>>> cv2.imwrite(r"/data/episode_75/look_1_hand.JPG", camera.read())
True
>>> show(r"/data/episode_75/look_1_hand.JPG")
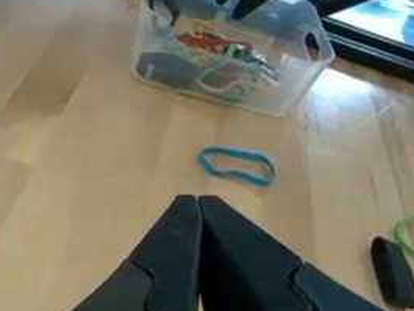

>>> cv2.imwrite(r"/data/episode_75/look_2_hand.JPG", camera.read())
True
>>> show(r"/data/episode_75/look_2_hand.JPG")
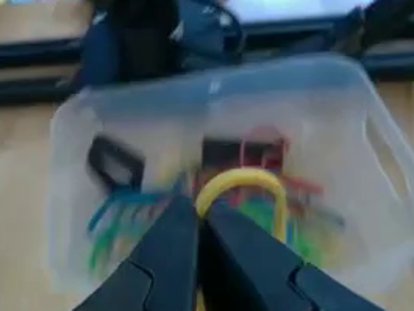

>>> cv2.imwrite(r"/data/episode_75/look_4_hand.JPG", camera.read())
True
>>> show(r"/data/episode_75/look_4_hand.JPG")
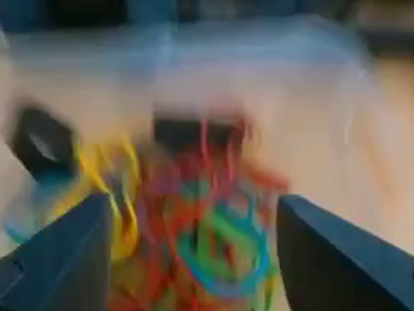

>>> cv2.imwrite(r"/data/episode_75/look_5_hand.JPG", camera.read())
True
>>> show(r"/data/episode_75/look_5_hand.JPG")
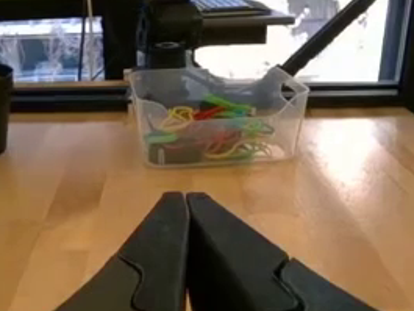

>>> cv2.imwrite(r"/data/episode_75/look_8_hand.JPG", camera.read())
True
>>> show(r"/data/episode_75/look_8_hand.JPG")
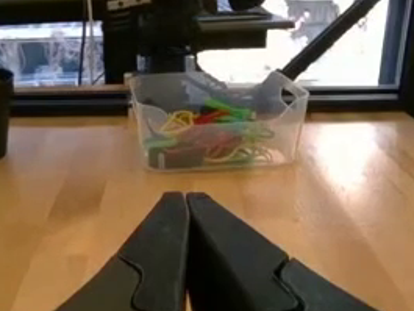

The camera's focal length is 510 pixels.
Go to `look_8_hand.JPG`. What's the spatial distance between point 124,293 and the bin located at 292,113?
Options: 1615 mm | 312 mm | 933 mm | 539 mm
539 mm
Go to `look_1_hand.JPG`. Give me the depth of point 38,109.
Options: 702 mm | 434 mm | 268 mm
434 mm
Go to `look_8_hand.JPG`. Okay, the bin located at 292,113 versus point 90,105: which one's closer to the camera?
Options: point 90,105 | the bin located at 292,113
the bin located at 292,113
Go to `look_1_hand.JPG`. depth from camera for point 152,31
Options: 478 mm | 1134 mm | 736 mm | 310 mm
478 mm
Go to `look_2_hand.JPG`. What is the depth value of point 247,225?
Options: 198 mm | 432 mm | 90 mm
90 mm
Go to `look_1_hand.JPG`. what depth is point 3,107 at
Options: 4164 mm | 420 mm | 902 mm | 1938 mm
420 mm
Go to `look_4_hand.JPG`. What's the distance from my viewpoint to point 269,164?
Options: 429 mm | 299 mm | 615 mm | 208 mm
299 mm
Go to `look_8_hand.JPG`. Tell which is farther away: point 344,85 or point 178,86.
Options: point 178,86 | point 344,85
point 344,85
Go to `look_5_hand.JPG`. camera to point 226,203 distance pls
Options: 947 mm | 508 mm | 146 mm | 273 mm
508 mm
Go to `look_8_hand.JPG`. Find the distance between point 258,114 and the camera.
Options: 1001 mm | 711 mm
711 mm
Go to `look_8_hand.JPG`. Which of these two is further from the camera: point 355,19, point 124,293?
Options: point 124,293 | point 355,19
point 355,19
